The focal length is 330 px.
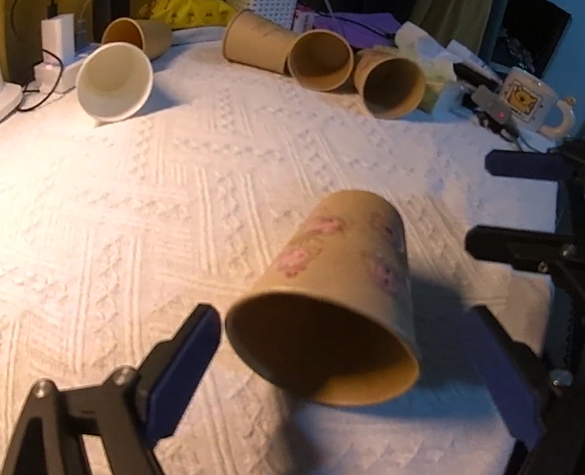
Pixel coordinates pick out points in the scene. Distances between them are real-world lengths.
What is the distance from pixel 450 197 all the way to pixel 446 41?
1.00m

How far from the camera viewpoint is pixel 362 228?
0.417 ft

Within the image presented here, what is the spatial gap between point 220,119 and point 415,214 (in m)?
0.19

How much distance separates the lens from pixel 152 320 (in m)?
0.15

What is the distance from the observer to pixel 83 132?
9.28 inches

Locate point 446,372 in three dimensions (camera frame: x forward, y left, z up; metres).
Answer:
(0.150, -0.079, -0.074)

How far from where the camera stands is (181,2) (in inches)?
13.93

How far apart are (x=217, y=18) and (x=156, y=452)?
50.8cm

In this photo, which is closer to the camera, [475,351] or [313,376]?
[475,351]

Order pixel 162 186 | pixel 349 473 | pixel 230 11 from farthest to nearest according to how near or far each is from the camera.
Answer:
1. pixel 230 11
2. pixel 162 186
3. pixel 349 473

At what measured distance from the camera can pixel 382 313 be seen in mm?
92

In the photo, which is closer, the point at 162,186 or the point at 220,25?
the point at 162,186

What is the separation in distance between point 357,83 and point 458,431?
1.045ft

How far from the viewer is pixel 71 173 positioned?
20.2cm

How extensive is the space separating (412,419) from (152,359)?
0.12 m

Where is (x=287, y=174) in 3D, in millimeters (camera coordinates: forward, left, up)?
(239, 4, 46)

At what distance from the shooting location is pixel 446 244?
0.22 metres

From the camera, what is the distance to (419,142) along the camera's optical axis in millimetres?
306

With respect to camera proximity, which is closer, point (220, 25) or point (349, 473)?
point (349, 473)

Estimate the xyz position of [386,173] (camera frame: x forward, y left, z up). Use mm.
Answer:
(261, -78, 54)

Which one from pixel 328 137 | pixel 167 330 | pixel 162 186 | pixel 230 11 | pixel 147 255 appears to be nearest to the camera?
pixel 167 330

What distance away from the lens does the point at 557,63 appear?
4.116 feet

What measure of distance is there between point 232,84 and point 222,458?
336 millimetres
